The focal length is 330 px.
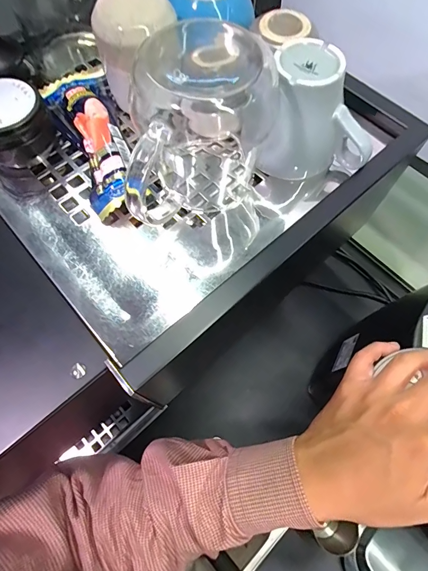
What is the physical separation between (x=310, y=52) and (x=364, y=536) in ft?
1.945

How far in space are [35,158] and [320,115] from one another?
22.6cm

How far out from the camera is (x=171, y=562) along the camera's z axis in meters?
0.283

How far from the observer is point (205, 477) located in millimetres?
280

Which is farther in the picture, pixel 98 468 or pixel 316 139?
pixel 98 468

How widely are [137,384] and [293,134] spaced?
20.6cm

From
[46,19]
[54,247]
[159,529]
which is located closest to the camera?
[54,247]

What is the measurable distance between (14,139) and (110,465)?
1.009ft

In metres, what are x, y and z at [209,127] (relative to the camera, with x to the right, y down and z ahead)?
(-0.004, -0.135, 0.285)

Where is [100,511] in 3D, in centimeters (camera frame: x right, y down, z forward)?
(-10.2, 20.2, 29.9)

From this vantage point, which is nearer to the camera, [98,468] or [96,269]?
[96,269]

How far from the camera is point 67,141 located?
0.295 m

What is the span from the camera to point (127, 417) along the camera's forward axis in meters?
0.467

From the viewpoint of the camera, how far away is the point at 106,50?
268 mm

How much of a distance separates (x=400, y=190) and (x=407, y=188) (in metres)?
0.015

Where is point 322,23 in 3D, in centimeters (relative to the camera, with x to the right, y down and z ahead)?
(13.9, -33.6, 43.0)

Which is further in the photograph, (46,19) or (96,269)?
(46,19)

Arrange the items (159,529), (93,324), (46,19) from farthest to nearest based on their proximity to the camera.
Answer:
(46,19) > (159,529) > (93,324)

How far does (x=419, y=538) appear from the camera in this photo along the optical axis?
58.2cm

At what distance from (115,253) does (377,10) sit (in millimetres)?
445

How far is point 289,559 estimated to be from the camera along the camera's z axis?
0.478m

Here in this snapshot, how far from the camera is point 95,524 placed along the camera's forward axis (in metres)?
0.295

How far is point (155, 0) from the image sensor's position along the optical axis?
0.842ft
